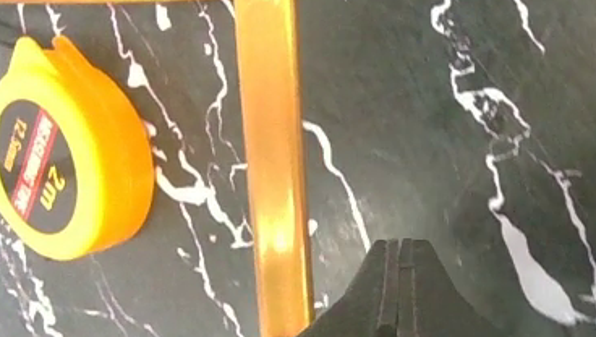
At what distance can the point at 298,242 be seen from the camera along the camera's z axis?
0.455 feet

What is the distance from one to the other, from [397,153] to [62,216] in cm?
10.5

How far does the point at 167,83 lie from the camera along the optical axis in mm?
205

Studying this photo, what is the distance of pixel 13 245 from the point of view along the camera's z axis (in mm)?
274

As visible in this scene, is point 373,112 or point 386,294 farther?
point 373,112

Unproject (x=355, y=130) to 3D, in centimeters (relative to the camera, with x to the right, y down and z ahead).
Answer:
(1.4, -0.9, 16.7)

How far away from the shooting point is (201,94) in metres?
0.197

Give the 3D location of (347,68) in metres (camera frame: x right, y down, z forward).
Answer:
(0.012, -0.023, 0.165)

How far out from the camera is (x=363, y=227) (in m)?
0.171

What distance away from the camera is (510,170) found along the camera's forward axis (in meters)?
0.143

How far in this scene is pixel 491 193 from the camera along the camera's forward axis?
0.147m

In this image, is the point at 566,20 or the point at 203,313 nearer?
the point at 566,20

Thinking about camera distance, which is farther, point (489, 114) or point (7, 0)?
point (7, 0)

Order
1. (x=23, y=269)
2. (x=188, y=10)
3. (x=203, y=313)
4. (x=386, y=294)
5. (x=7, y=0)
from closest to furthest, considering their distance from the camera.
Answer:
(x=386, y=294), (x=188, y=10), (x=203, y=313), (x=7, y=0), (x=23, y=269)

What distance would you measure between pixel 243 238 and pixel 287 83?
0.076m

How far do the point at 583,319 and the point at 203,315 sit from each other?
0.116 m

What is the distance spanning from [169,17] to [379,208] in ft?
0.264

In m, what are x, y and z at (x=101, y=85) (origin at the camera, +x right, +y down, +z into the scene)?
(-0.055, -0.024, 0.212)

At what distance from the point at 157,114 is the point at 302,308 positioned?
9.1 centimetres

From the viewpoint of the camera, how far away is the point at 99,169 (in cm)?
20.1

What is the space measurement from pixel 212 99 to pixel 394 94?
0.057 meters

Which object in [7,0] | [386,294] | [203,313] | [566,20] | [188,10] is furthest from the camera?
[7,0]

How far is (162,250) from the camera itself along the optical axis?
0.726 feet
